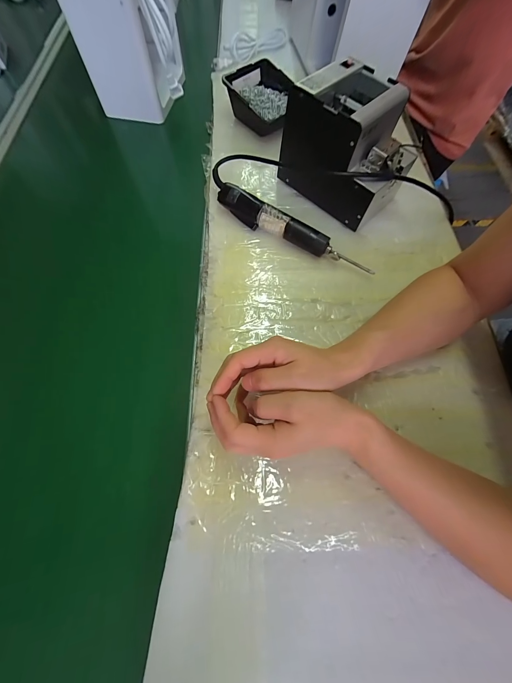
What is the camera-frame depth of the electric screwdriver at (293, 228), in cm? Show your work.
Edge pixels: (219, 189), (373, 274)
Physical span parallel to the image plane ≈ 27.7 cm
Span in pixels = sqrt((373 - 219)^2 + (274 - 189)^2) = 176 px
Focal length ≈ 270 px
Depth = focal length * physical span / span in pixels = 270 * 27.7 / 176 = 42.5 cm
